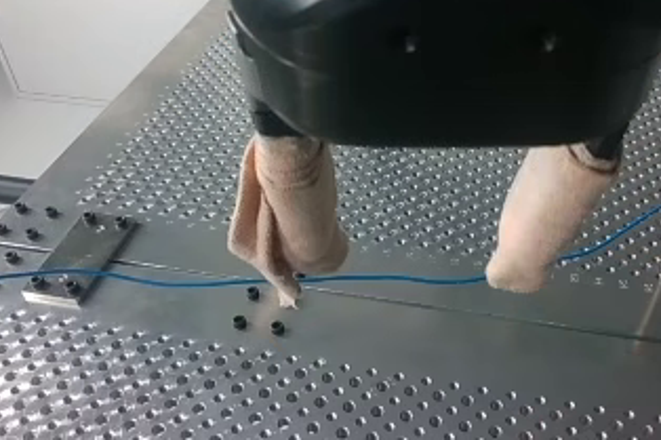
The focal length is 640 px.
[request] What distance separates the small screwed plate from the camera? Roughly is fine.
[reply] 0.54 m.
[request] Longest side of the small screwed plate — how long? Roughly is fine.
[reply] 0.10 m.
